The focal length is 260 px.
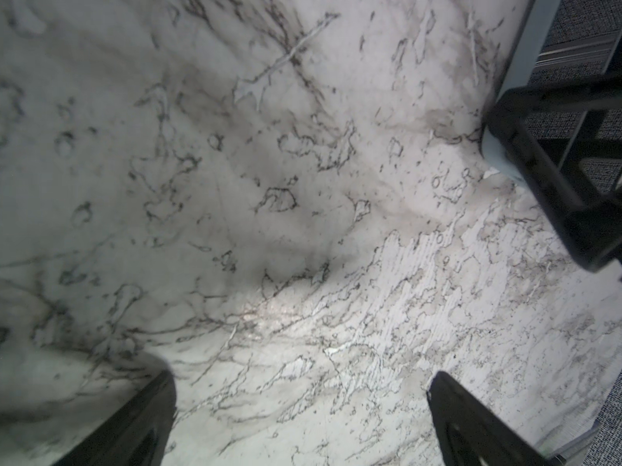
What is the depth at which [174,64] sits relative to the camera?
2.82 inches

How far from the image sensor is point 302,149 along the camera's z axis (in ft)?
0.314

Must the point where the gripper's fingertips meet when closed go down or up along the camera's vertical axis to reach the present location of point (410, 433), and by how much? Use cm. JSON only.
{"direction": "down", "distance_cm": 8.3}

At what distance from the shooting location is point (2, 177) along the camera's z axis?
0.060 metres

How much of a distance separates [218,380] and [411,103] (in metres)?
0.135

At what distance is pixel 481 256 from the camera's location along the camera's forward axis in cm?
17.2

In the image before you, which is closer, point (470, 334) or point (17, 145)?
point (17, 145)

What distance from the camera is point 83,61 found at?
0.063 meters

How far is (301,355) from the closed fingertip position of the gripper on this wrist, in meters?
0.028

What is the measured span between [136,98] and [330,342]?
0.385 ft

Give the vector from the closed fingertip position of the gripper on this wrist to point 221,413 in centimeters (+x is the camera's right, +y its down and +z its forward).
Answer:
(-3.3, 1.9, 1.5)

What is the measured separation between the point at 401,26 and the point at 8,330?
0.518 feet

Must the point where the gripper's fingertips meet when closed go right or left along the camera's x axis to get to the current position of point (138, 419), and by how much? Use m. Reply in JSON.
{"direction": "left", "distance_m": 0.044}

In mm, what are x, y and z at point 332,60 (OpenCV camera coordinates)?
(7, -56, 93)

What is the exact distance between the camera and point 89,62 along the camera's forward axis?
63 millimetres

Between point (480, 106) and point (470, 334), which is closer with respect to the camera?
point (480, 106)

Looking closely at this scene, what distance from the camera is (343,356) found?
0.442 ft

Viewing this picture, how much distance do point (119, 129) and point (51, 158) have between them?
17mm

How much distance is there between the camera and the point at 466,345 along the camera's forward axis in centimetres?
19.3

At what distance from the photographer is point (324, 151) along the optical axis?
10.0 centimetres

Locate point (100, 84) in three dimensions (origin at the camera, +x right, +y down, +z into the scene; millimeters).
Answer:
(-54, -36, 65)

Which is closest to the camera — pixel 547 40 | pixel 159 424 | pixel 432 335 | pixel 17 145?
pixel 17 145

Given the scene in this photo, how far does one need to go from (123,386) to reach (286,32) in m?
0.123

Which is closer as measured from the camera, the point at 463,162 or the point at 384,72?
the point at 384,72

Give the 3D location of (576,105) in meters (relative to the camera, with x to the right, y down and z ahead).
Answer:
(0.102, -0.046, 0.106)

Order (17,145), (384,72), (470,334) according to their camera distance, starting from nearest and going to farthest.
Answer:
(17,145) → (384,72) → (470,334)

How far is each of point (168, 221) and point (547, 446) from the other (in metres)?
0.589
